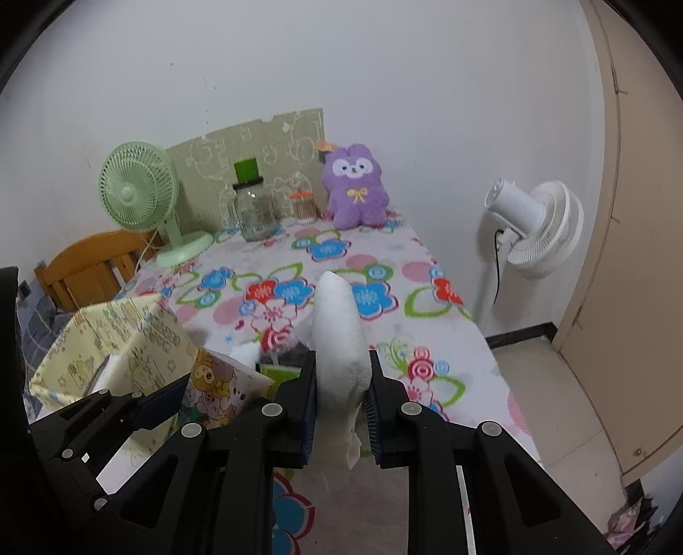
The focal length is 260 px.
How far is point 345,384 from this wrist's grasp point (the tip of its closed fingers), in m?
0.041

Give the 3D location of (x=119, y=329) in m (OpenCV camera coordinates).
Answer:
(-0.298, 0.050, 0.262)

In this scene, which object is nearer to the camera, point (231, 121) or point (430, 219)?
point (231, 121)

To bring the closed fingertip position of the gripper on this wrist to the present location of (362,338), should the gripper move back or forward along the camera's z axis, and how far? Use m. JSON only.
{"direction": "back", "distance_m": 0.028}

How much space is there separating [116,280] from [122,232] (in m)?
0.247

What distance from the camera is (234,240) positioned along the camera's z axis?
0.615 metres

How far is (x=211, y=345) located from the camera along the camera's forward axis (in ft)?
1.028

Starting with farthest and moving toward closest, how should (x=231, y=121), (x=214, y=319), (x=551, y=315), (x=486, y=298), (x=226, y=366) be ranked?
(x=551, y=315), (x=486, y=298), (x=231, y=121), (x=214, y=319), (x=226, y=366)

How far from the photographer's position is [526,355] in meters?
1.027

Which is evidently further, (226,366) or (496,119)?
(496,119)

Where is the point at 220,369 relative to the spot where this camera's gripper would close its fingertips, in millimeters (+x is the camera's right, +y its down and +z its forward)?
(-67, 6, 2)

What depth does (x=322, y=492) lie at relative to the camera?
0.162 metres

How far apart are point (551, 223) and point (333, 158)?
1.830ft

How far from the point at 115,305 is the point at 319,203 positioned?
1.836ft

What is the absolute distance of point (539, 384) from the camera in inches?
34.97

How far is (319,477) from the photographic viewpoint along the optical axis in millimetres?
173

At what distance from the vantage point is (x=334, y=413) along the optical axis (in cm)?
9.5

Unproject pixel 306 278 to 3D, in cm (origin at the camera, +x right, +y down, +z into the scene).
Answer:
(-5.2, -2.2, 41.8)

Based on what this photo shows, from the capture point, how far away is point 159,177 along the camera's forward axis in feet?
1.344

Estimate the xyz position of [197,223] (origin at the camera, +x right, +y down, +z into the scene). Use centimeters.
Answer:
(-42.2, -20.7, 68.6)

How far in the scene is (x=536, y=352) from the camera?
1025 millimetres

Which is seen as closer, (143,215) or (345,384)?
(345,384)

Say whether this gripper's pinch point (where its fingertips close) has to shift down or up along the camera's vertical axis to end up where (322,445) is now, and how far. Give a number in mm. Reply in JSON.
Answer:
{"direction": "down", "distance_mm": 35}

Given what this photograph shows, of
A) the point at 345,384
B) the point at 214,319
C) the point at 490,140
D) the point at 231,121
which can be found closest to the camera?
the point at 345,384

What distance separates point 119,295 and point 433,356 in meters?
0.677

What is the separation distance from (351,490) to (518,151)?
2.964 ft

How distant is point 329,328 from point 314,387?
0.025 m
